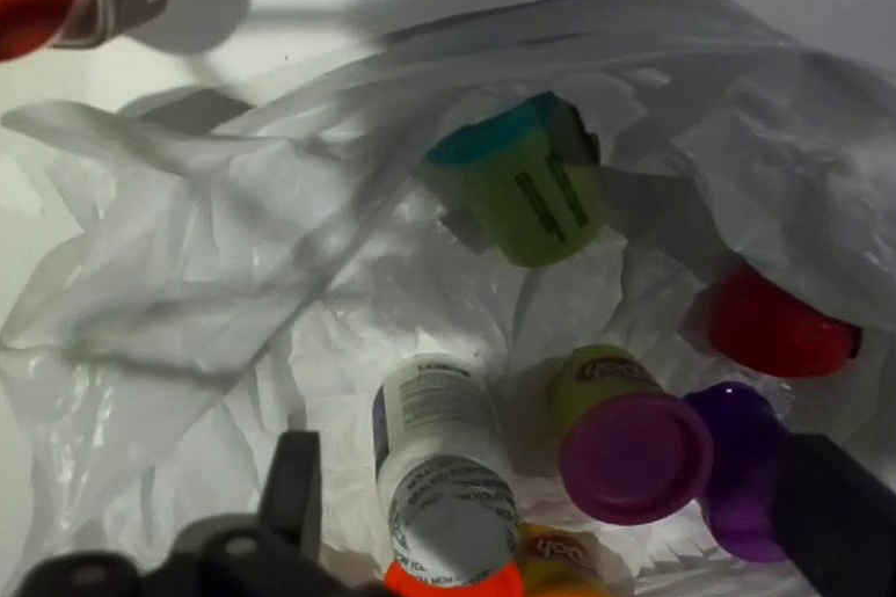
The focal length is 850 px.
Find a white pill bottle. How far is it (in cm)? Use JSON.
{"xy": [446, 497], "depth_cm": 25.6}
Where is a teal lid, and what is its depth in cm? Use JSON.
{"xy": [482, 138], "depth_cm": 24.3}
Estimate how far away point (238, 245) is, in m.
0.217
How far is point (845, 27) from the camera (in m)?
0.280
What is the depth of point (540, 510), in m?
0.349
